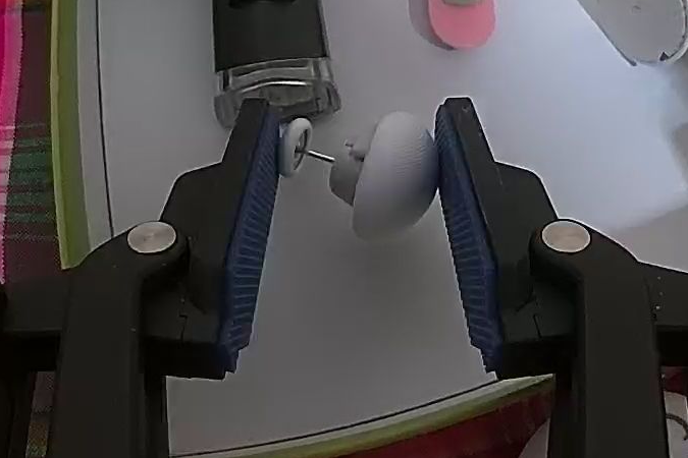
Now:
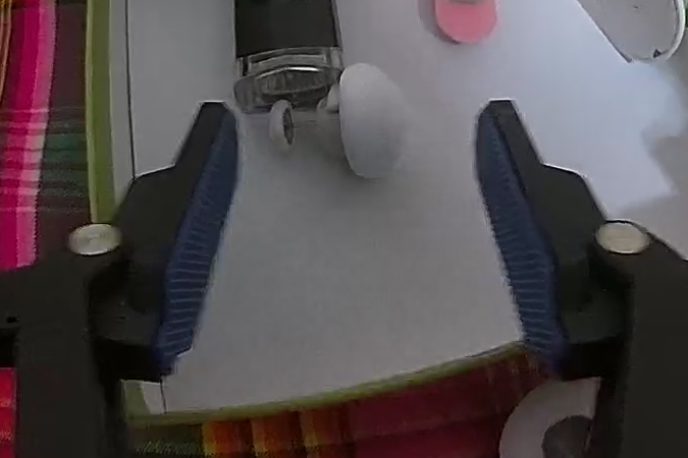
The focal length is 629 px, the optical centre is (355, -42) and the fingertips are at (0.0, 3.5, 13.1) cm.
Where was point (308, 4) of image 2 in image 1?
[293, 11]
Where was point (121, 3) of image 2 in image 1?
[91, 10]
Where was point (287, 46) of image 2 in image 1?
[272, 57]
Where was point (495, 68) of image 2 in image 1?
[493, 75]
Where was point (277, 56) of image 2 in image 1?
[261, 69]
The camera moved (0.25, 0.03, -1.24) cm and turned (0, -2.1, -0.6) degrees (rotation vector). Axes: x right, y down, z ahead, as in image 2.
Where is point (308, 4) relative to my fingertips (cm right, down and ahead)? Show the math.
Match in image 1: (293, 11)
Lens distortion: small
Without the rotation = (293, 11) rotated by (0, 2.1, 0.6) degrees = (316, 10)
Disparity in x = 316 - 308 = 8 px, too small to triangulate
Depth by eye ~ 15.1 cm
Right of the camera = (x - centre x) * depth / focal length = (308 - 355) * 15.1 / 629 = -1.1 cm
Down from the camera = (y - centre y) * depth / focal length = (4 - (-42)) * 15.1 / 629 = 1.1 cm
Offset = (right, down, depth) - fingertips = (-1.1, 1.1, 15.1) - (0.0, 3.5, 13.1) = (-1.1, -2.4, 2.0) cm
If I closed now, would that point be between the fingertips? no
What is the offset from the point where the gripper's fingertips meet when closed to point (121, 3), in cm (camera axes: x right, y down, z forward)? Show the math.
Match in image 1: (91, 10)
Lens distortion: too large to triangulate
Depth by eye ~ 16.4 cm
Right of the camera ~ -6.4 cm
Down from the camera ~ 1.2 cm
Offset = (right, down, depth) - fingertips = (-6.4, 1.2, 16.4) - (0.0, 3.5, 13.1) = (-6.4, -2.3, 3.3) cm
If I closed now, would that point be between the fingertips? no
